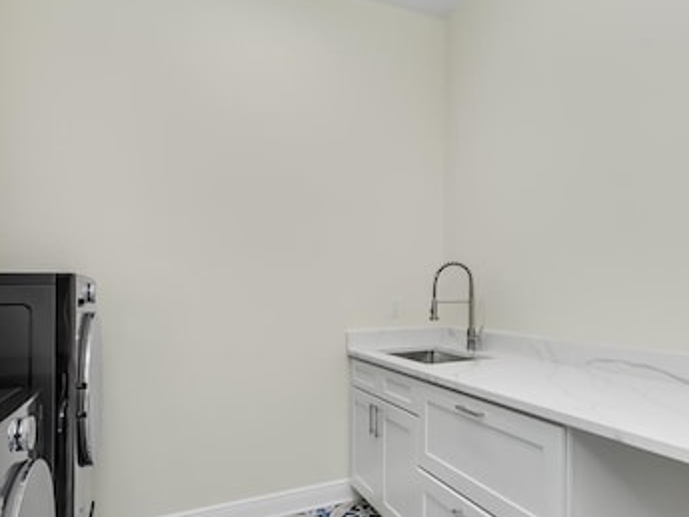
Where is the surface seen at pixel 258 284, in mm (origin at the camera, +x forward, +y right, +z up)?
(2744, -389, -136)

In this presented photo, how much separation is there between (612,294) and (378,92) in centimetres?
176

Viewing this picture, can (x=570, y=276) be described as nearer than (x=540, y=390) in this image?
No

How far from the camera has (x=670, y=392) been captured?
1429 millimetres

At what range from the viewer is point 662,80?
165 centimetres

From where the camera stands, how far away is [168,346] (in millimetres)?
2610

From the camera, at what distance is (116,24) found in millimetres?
2634

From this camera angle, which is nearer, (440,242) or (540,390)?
(540,390)

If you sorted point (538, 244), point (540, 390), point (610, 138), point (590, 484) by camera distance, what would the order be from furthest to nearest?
point (538, 244)
point (610, 138)
point (540, 390)
point (590, 484)

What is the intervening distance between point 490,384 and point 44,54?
2263mm

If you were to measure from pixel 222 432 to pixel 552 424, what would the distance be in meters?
1.81

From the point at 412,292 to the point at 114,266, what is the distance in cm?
143

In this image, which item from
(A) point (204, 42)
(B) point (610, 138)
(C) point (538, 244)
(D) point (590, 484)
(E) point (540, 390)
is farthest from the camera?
(A) point (204, 42)

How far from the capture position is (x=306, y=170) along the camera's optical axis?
2.84 meters

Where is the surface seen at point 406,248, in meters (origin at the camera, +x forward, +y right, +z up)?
(2.99, 0.37, 0.05)

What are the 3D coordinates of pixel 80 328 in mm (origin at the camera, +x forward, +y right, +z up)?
(1785, -762, -218)

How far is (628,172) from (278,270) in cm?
171

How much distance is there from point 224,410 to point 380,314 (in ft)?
2.97

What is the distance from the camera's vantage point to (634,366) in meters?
1.68

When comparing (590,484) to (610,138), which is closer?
(590,484)

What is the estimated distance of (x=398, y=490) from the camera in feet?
7.13

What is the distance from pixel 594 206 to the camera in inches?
76.3

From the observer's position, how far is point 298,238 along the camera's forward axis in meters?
2.81
